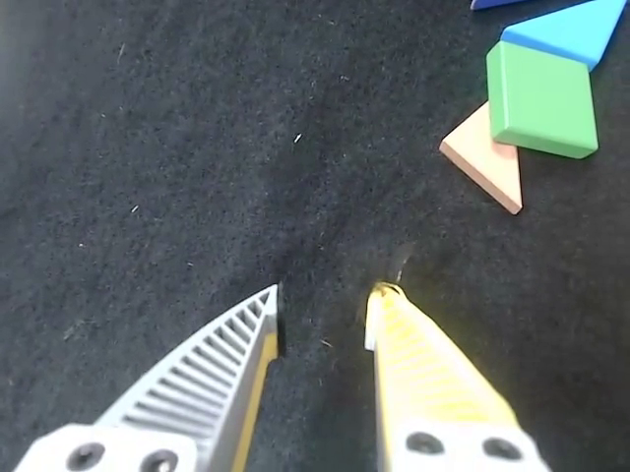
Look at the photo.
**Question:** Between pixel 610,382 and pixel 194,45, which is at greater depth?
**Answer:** pixel 194,45

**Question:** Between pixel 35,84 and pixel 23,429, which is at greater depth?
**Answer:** pixel 35,84

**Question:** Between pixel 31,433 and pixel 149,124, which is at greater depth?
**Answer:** pixel 149,124

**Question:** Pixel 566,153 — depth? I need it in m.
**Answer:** 0.146 metres

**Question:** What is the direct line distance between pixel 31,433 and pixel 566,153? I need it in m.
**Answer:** 0.200 metres

